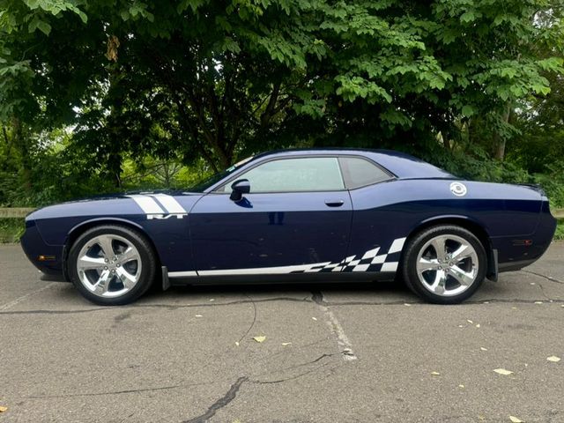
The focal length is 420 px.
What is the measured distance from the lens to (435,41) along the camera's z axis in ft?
20.4

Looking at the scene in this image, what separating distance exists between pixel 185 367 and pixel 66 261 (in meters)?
1.88

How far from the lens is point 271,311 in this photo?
377 centimetres

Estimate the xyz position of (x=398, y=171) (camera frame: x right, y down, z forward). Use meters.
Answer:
(1.14, -0.39, 4.12)

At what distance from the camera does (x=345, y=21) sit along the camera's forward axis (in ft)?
19.4

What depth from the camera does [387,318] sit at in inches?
142

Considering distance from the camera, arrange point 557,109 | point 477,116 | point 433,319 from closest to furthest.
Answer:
1. point 433,319
2. point 477,116
3. point 557,109

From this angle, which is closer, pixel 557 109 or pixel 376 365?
pixel 376 365

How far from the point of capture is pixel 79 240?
3869mm

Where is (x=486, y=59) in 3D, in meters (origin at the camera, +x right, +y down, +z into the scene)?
(2.95, -2.20, 6.11)

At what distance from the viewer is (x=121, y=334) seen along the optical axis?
328cm

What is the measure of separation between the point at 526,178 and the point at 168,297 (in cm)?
825

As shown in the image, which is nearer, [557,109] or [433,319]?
[433,319]

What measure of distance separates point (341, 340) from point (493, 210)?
1997 mm

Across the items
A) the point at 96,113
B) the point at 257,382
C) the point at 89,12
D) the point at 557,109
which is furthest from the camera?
the point at 557,109

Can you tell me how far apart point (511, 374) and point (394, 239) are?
5.17 feet

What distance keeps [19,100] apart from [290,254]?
4628 mm

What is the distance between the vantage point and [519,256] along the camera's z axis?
4.05 m

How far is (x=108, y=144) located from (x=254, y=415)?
8313mm

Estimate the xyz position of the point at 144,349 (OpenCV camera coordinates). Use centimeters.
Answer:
(-98, 98, 302)

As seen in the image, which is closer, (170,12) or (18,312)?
(18,312)

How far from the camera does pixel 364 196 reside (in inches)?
156

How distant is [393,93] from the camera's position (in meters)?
6.55
